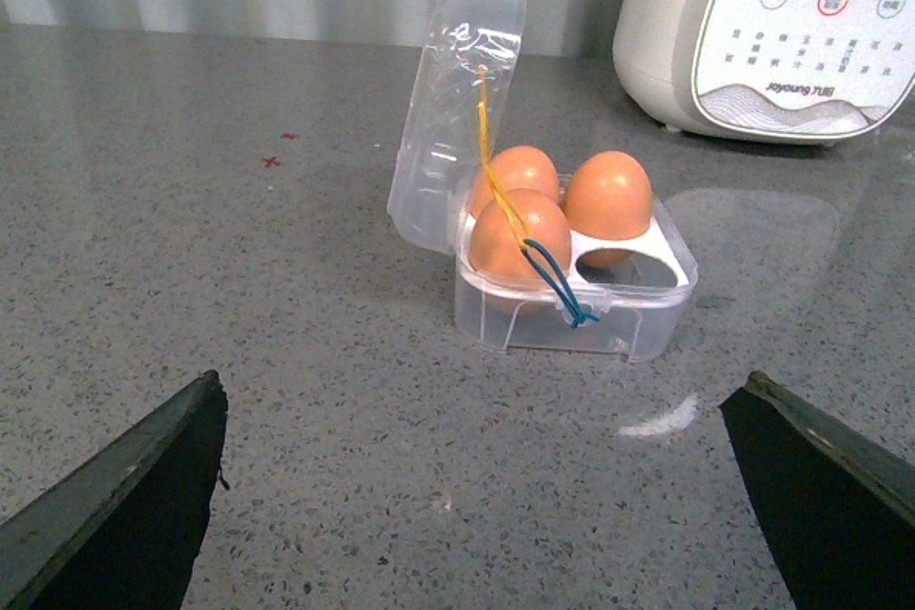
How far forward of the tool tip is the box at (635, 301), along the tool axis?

~0.118 meters

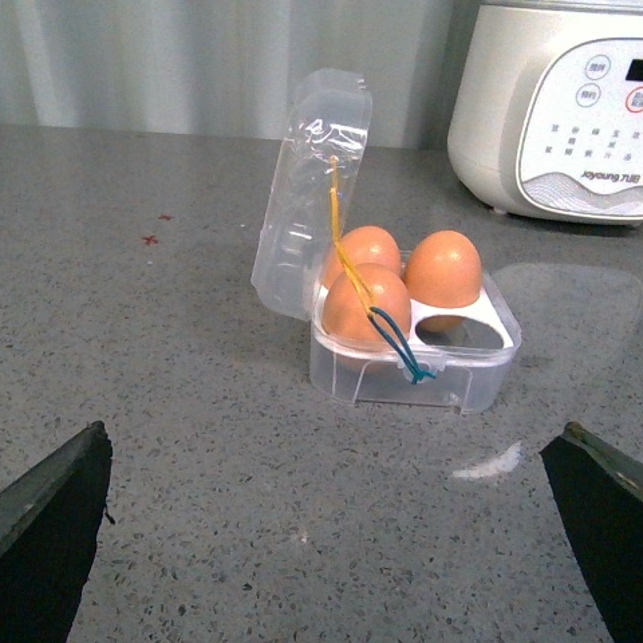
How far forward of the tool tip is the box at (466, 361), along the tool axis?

~0.118 meters

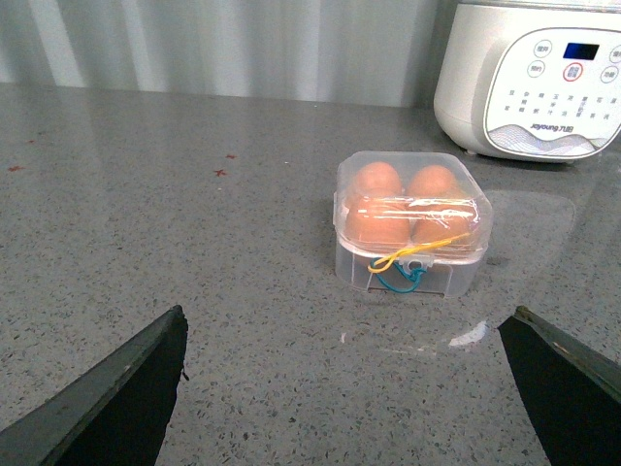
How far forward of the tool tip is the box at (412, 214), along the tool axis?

~0.134 meters

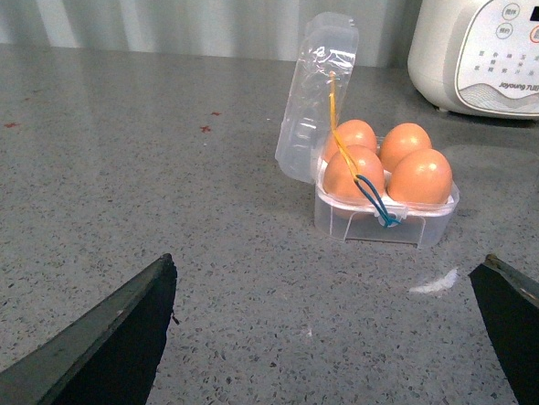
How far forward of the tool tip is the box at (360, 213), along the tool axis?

~0.120 meters

